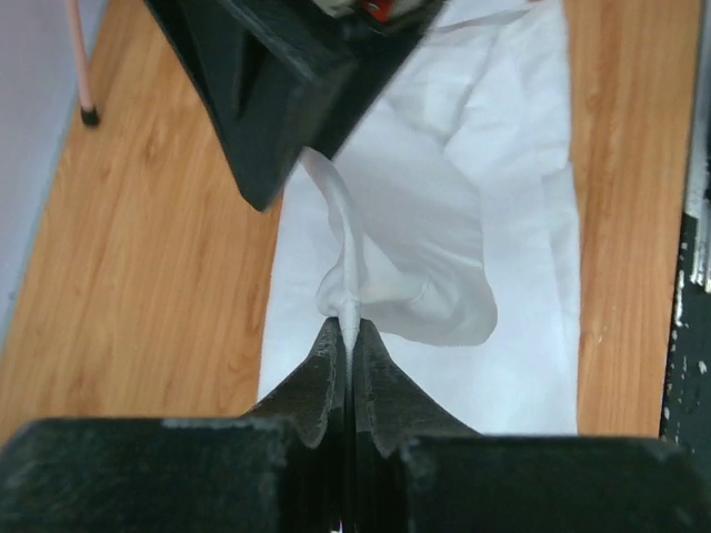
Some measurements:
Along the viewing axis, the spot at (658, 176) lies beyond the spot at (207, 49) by 24.3 centimeters.
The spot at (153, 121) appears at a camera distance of 58.7 centimeters.
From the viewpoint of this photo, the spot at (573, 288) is 37.7 centimeters away.
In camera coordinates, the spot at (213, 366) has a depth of 48.7 centimeters.
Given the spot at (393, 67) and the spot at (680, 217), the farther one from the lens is the spot at (680, 217).
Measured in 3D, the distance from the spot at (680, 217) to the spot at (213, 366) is 44.0 centimeters.
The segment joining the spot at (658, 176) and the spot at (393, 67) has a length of 31.4 centimeters.
